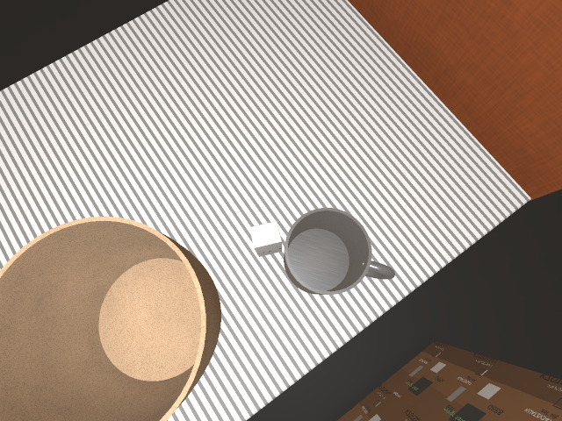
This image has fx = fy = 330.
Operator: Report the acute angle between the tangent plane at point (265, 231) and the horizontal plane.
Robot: approximately 0°
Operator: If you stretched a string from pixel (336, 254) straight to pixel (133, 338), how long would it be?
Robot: approximately 10 inches
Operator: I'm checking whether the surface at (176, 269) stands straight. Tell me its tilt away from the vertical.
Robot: approximately 90°
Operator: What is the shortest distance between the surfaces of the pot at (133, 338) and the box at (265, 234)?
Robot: approximately 2 inches
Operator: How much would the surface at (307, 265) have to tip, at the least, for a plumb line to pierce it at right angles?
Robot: approximately 0°
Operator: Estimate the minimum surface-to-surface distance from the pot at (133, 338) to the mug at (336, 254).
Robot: approximately 3 inches
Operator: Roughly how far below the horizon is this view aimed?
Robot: approximately 76°
